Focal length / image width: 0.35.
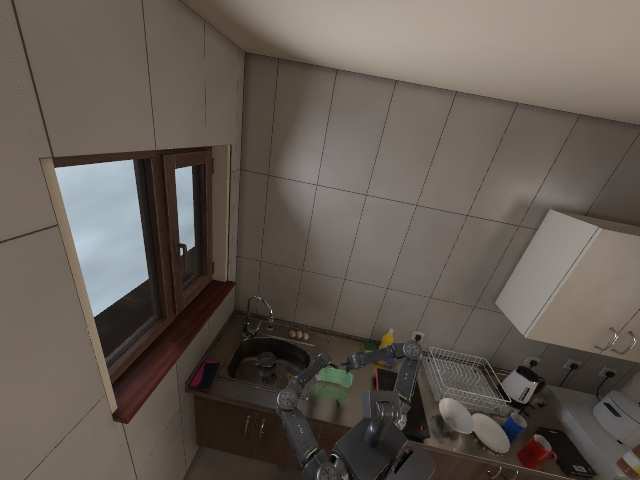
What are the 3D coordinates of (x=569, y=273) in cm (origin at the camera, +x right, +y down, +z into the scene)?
(120.6, 16.2, 117.6)

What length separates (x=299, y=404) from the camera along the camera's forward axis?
4.507 ft

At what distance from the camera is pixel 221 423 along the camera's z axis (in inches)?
61.19

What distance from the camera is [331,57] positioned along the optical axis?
1.048 metres

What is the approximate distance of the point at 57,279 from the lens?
1.889 feet

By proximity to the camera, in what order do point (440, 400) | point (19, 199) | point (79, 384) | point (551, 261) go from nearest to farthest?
point (19, 199), point (79, 384), point (551, 261), point (440, 400)

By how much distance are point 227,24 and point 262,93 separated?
401 millimetres

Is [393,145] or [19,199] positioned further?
[393,145]

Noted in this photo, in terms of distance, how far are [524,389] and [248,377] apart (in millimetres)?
1811

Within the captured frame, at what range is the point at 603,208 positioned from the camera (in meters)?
1.325

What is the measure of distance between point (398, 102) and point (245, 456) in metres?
2.416

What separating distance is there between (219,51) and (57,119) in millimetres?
750

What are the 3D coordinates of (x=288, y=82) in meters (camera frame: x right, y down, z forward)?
(-0.163, -0.817, 1.261)

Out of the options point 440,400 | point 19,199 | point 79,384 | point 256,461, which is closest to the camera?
point 19,199

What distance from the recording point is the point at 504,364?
5.959 ft

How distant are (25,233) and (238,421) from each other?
1.546 metres

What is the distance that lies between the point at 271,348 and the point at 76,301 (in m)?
1.356

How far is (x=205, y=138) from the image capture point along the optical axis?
3.440ft

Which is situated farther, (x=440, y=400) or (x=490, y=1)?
(x=440, y=400)

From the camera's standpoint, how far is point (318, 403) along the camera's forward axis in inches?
55.01

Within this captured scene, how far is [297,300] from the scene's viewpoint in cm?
180.4

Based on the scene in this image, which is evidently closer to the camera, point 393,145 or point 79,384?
point 79,384

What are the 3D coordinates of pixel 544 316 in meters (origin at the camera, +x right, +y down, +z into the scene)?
(1.176, 0.401, 1.274)
